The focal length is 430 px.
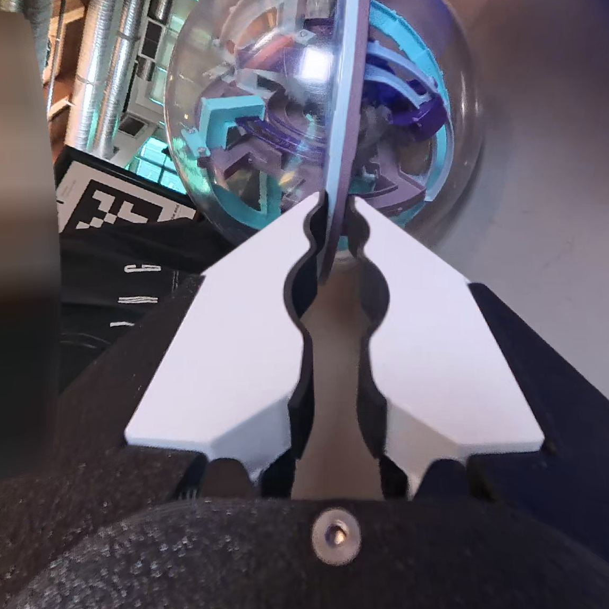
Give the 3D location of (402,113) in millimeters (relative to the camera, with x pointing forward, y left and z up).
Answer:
(149, -37, 73)

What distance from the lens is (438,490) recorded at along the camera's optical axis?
0.061 metres

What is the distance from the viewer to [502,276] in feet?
0.554

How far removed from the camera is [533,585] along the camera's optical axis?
4.9cm

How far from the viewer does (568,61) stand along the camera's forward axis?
0.165 meters

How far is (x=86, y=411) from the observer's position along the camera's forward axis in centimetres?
7.4

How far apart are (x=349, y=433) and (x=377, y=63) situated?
192mm

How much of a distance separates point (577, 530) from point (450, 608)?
20 mm

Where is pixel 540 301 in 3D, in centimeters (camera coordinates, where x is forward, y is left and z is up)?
(14.7, -8.4, 0.2)

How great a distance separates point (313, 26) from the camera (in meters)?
0.140

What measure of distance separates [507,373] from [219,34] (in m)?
0.160

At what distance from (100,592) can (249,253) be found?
0.219 ft

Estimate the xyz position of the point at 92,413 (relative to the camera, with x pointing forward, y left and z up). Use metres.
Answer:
(0.074, 0.033, -0.016)

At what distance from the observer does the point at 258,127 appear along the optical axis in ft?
0.511

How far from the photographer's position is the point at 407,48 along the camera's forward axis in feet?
0.465

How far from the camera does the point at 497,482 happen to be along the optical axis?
6.2 cm
